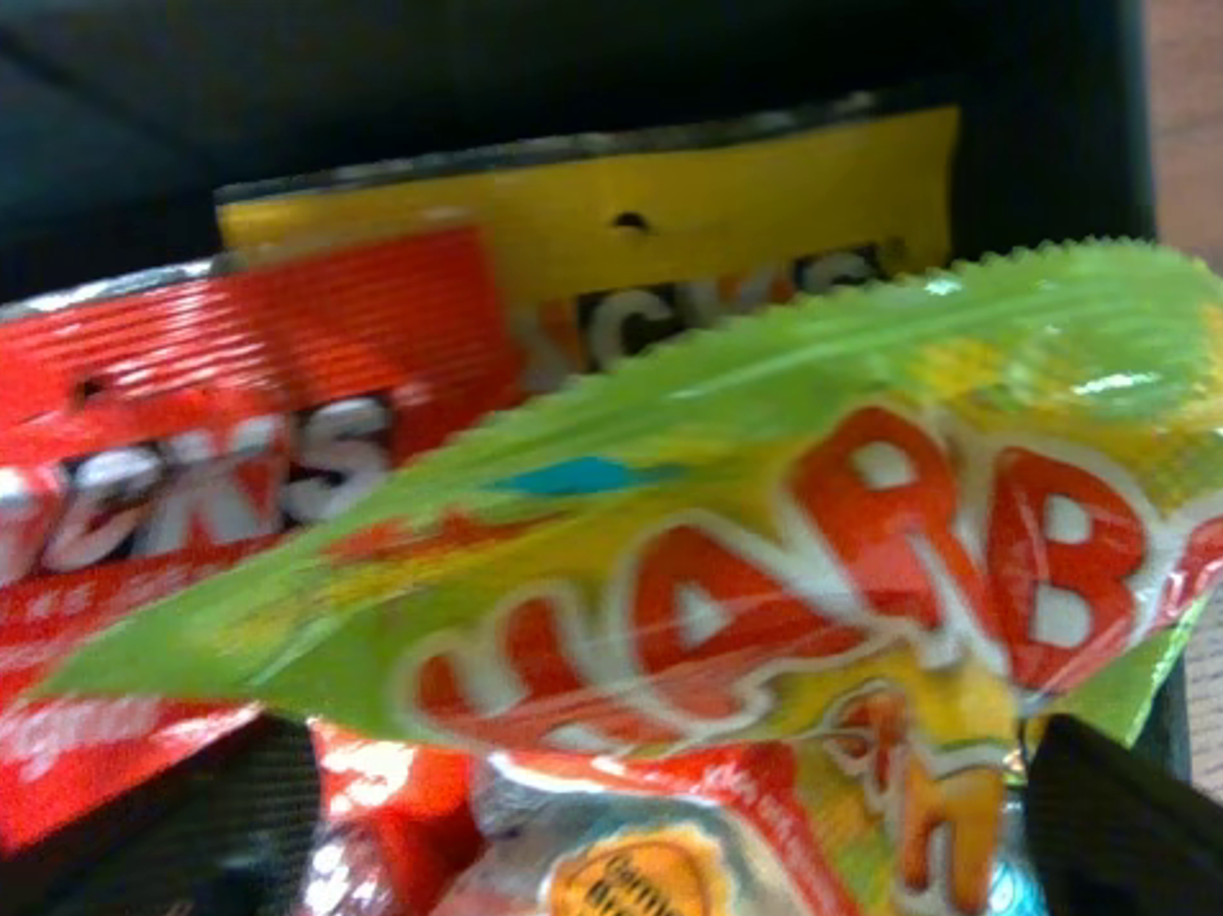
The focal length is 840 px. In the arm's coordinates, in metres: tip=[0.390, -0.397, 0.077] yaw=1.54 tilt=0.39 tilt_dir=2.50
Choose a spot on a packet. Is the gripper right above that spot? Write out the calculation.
Packet: at (132, 422)
Going straight down, the gripper lands at: (655, 757)
Error right in the image ~ -0.067 m
Error up in the image ~ 0.036 m
Image right, in the arm's axes = (cos(yaw), sin(yaw)) = (cos(1.54), sin(1.54)) = (0.031, 1.000)
Image up, in the arm's axes = (-sin(yaw), cos(yaw)) = (-1.000, 0.031)
Move = error right * image right + error up * image up = -0.067 * (0.031, 1.000) + 0.036 * (-1.000, 0.031) = (-0.038, -0.066) m
New position = tip + move = (0.390, -0.397) + (-0.038, -0.066) = (0.352, -0.463) m
Distance to move = sqrt((-0.038)**2 + (-0.066)**2) = 0.076 m
Lined up (within 0.02 m)? 0.076 >= 0.02, so no
